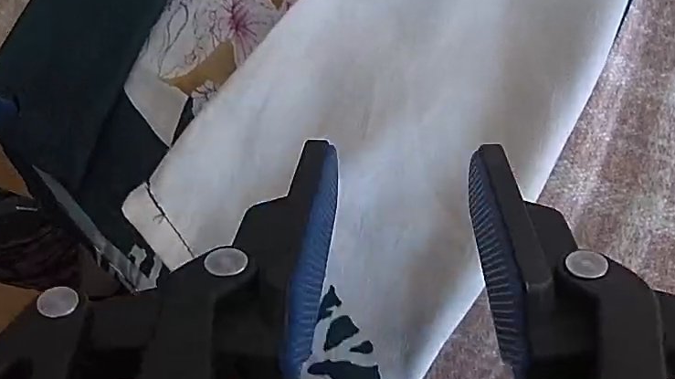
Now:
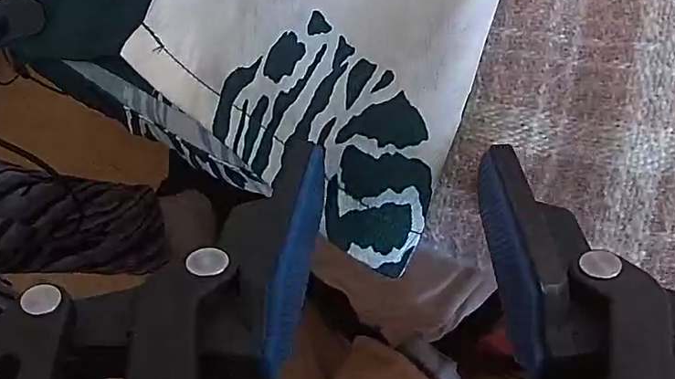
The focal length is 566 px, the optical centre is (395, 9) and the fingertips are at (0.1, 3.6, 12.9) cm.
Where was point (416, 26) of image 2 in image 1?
[397, 314]
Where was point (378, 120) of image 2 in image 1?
[349, 374]
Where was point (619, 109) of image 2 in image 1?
out of view
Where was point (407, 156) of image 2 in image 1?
out of view
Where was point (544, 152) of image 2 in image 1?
out of view
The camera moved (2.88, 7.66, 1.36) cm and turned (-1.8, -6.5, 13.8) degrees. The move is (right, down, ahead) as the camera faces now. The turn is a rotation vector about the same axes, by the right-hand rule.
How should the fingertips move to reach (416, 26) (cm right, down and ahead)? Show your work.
Match in image 1: (397, 314)
Lens distortion: too large to triangulate
Depth by eye ≈ 13.8 cm
Right of the camera = (x - centre x) × depth / focal length = (416 - 395) × 13.8 / 566 = 0.5 cm
Down from the camera = (y - centre y) × depth / focal length = (26 - 9) × 13.8 / 566 = 0.4 cm
From the fingertips = (right, down, depth) - fingertips = (0.5, 0.4, 13.8) - (0.1, 3.6, 12.9) = (0.4, -3.2, 0.9) cm
Is that point where the fingertips would close? no
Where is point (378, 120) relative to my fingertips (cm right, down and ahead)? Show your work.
Match in image 1: (349, 374)
Lens distortion: too large to triangulate
Depth by eye ≈ 13.3 cm
Right of the camera = (x - centre x) × depth / focal length = (378 - 395) × 13.3 / 566 = -0.4 cm
Down from the camera = (y - centre y) × depth / focal length = (120 - 9) × 13.3 / 566 = 2.6 cm
From the fingertips = (right, down, depth) - fingertips = (-0.4, 2.6, 13.3) - (0.1, 3.6, 12.9) = (-0.5, -1.0, 0.4) cm
Is that point where the fingertips would close? maybe
